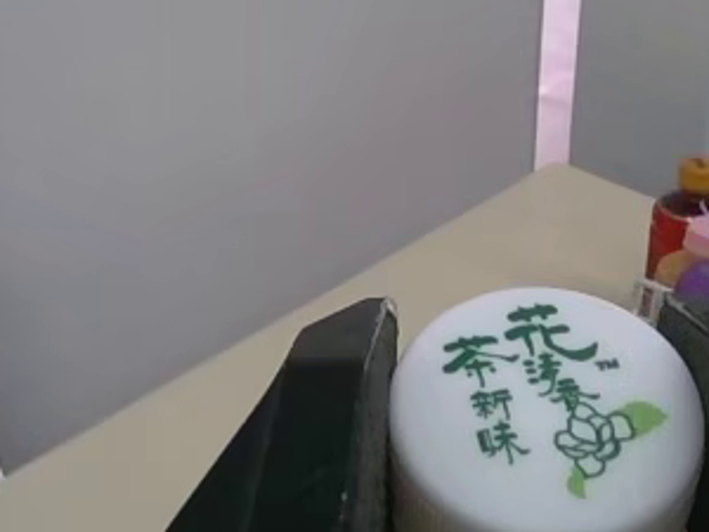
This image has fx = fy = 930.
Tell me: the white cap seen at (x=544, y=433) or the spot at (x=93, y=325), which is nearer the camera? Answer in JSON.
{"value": "white cap seen at (x=544, y=433)"}

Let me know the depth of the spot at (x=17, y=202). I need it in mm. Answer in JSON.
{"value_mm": 735}

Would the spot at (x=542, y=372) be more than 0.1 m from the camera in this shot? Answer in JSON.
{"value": false}

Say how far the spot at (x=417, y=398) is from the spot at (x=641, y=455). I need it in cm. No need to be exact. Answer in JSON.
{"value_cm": 2}

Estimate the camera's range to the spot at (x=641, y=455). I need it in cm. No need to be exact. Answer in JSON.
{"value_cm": 8}

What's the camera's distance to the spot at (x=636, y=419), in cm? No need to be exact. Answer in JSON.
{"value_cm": 8}

